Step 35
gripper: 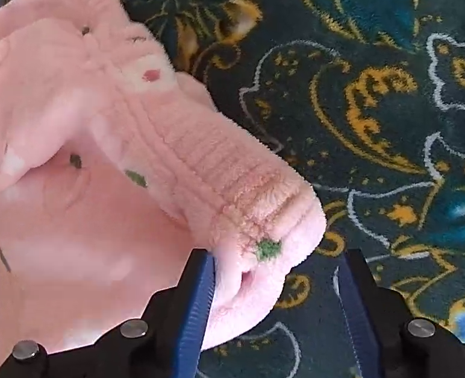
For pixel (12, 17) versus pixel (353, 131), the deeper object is pixel (12, 17).
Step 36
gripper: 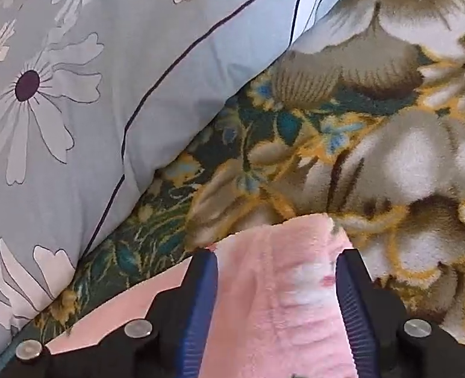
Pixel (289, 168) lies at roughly 218 millimeters from the camera.
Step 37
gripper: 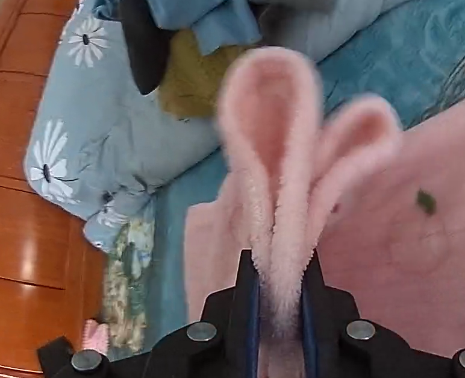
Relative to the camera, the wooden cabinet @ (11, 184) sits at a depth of 903 millimeters.
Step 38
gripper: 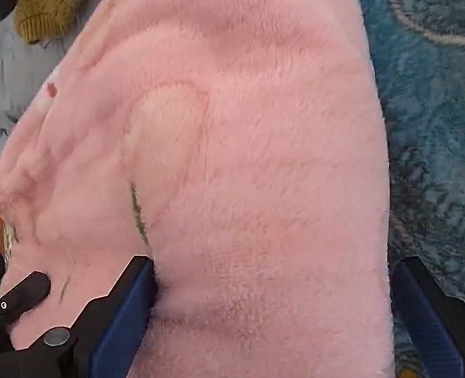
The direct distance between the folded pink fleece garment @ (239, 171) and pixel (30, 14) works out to 319 millimeters.
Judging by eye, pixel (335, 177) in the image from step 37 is 115 millimeters from the camera.
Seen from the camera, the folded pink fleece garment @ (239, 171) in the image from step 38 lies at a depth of 94 millimeters.
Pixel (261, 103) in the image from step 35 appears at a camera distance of 192 millimeters.
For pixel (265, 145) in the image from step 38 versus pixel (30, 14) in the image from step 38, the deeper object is pixel (30, 14) in the image from step 38.
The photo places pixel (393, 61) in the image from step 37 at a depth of 218 millimeters.
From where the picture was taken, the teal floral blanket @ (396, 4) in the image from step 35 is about 169 millimeters away.
